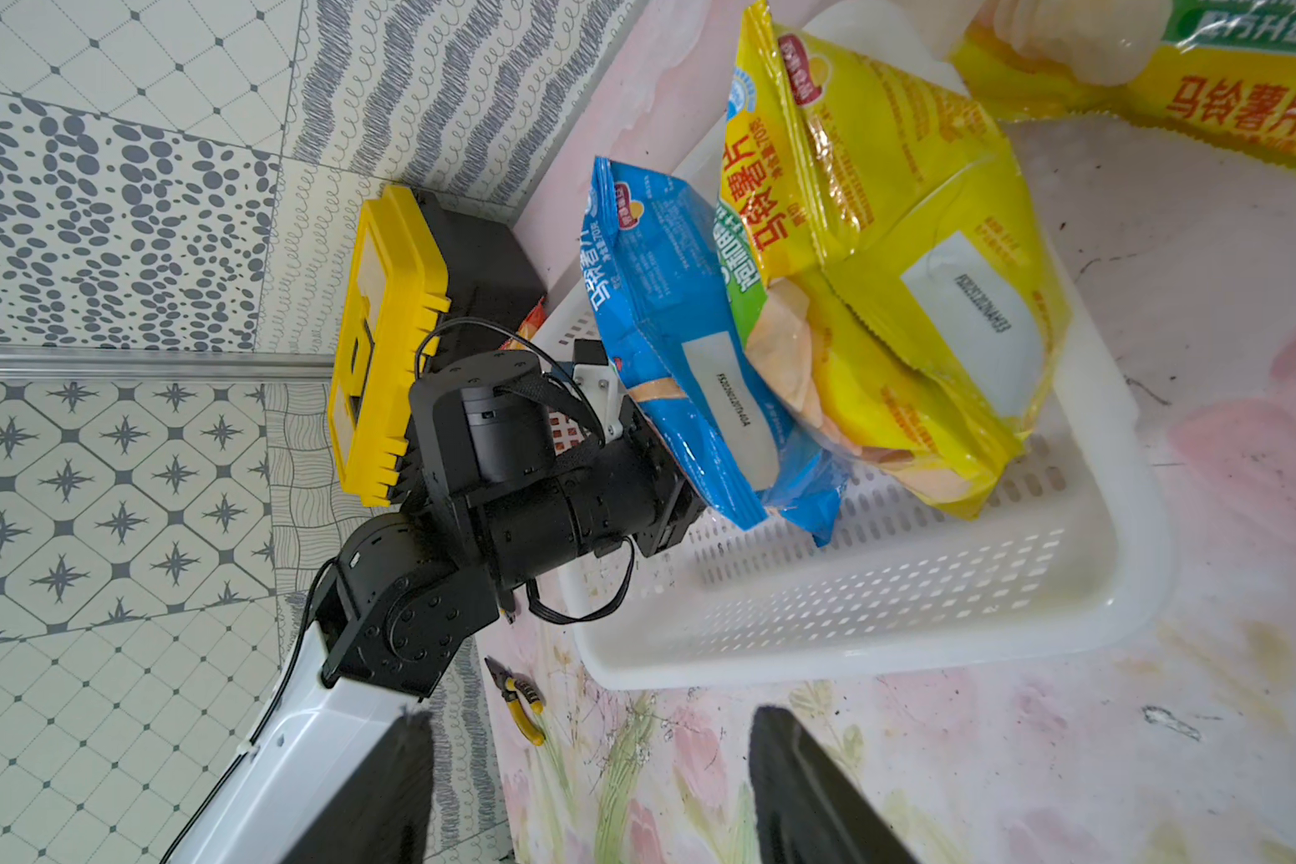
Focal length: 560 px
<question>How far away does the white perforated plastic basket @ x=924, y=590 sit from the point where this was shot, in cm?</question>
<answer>27.0 cm</answer>
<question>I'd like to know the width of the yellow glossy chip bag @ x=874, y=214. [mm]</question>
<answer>109 mm</answer>
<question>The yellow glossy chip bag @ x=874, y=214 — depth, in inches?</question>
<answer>7.5 in</answer>
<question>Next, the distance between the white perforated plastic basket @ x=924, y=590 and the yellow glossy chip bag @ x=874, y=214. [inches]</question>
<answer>6.9 in</answer>
